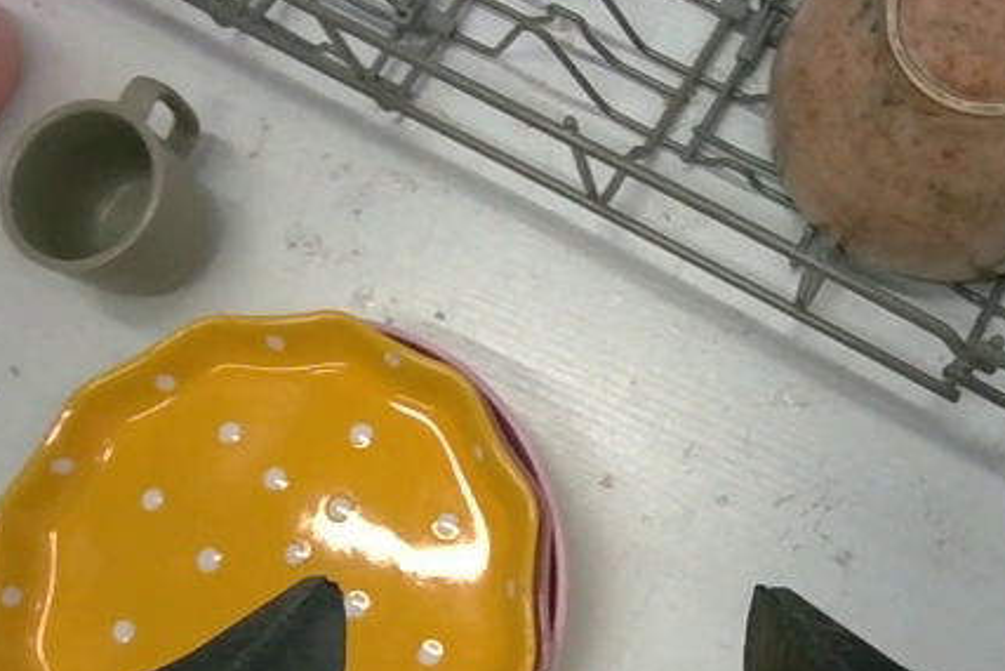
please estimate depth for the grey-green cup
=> 15.8 in.
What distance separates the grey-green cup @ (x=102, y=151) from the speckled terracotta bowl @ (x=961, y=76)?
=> Just about 12.5 in.
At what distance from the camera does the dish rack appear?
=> I'd estimate 16.1 in.
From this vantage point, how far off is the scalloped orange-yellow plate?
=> I'd say 14.2 in.
